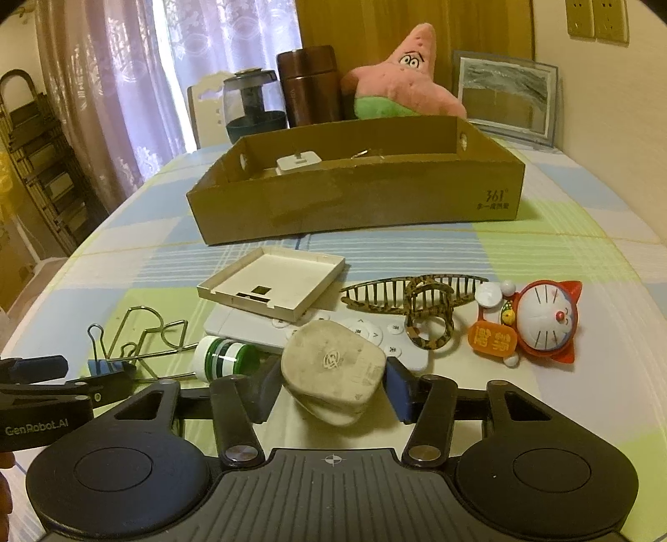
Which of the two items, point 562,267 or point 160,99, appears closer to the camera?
point 562,267

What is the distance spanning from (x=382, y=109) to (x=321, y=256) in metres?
0.358

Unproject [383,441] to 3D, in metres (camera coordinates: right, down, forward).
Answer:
(0.027, 0.080, 0.148)

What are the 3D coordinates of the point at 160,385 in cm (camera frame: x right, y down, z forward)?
(-5.1, 2.9, 8.0)

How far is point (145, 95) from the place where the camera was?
3.959 ft

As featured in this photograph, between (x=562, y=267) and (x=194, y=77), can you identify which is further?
(x=194, y=77)

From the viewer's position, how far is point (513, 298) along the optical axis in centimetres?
16.6

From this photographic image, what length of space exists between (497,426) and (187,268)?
300mm

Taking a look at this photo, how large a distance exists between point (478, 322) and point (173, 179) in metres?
0.576

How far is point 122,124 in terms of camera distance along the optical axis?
130.4 centimetres

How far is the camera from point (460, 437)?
12.9 centimetres

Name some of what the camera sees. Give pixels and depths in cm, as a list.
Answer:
- plush starfish (400, 79): 42.8 cm

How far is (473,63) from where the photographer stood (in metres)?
0.449

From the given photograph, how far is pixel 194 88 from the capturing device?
1.087 meters

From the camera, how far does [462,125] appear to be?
38.0cm

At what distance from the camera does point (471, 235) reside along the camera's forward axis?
10.70 inches

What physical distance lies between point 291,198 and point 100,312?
229 millimetres

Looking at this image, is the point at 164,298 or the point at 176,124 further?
the point at 176,124
